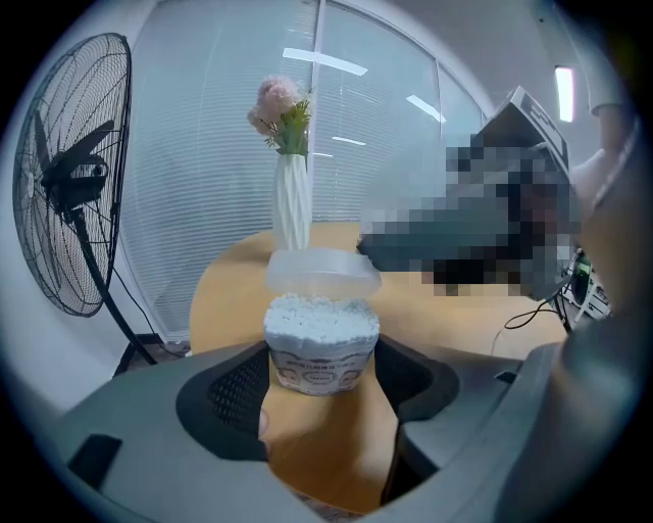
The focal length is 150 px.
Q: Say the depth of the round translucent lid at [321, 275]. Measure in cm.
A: approximately 8.3 cm
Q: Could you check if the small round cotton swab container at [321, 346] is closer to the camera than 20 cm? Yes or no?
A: yes
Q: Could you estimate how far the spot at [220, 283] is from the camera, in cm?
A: approximately 23.7 cm
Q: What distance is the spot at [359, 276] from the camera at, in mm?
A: approximately 85 mm
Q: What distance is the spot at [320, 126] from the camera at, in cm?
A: approximately 64.3 cm
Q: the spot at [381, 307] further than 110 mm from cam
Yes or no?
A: yes
